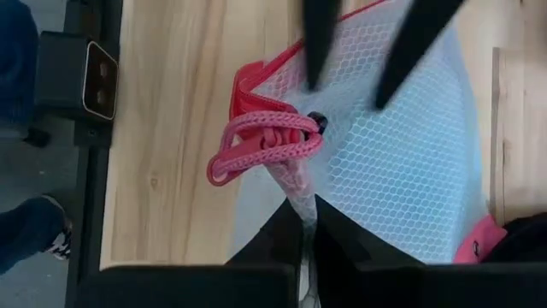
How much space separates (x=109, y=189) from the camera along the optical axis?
208mm

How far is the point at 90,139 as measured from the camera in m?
0.203

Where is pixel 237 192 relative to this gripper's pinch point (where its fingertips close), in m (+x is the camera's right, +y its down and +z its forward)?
(-0.042, 0.011, 0.121)

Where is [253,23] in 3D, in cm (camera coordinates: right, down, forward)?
(-1.9, -11.4, 23.8)

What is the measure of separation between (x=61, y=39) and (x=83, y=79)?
25 millimetres

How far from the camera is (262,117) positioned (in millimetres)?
79

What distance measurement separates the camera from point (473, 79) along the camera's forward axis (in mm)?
291

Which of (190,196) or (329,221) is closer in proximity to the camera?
(329,221)

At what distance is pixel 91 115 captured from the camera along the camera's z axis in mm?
170

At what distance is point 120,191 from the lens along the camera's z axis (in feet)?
0.686

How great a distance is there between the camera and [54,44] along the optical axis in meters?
0.156

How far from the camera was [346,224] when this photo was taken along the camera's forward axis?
0.077 meters

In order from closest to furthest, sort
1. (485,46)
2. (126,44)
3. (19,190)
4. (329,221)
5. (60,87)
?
(329,221) → (60,87) → (126,44) → (485,46) → (19,190)

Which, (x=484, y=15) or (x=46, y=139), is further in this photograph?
(x=46, y=139)

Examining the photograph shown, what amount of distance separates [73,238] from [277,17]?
237 millimetres

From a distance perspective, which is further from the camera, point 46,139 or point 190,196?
point 46,139

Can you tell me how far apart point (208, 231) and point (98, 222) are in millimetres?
81

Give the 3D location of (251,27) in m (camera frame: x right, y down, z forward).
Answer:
(-0.020, -0.110, 0.237)

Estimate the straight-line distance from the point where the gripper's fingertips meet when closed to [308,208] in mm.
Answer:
21

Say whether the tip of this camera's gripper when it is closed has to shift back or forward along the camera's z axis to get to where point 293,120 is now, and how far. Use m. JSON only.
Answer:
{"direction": "back", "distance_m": 0.029}

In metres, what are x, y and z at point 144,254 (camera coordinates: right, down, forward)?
(-0.101, 0.076, 0.212)

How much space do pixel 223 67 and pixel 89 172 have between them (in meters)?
0.131

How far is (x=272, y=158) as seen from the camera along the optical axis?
7.7cm

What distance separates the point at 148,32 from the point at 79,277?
0.633 feet

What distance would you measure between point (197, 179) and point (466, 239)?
25.4cm

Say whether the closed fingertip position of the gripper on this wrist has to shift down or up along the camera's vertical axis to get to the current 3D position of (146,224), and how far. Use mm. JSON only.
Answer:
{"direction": "down", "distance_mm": 34}

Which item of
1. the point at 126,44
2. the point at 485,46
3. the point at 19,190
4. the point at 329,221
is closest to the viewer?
the point at 329,221
